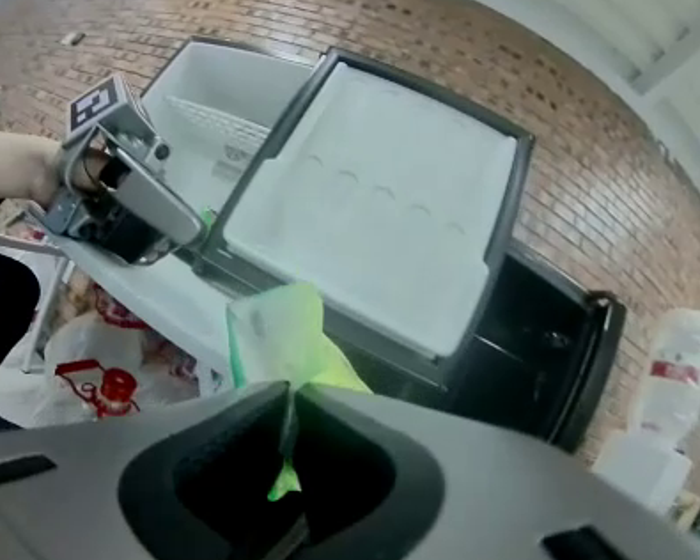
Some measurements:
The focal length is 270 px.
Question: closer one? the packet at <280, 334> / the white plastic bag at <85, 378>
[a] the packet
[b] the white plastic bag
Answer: [a]

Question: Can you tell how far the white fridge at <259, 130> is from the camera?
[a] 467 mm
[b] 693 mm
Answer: [a]

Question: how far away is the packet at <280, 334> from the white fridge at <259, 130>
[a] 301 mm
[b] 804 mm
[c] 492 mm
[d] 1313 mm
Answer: [c]

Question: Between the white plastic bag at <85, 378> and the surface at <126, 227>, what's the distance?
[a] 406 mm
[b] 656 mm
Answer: [a]

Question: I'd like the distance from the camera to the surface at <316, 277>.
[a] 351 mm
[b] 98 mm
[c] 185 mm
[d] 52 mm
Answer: [a]

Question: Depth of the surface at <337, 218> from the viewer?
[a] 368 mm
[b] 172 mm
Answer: [a]

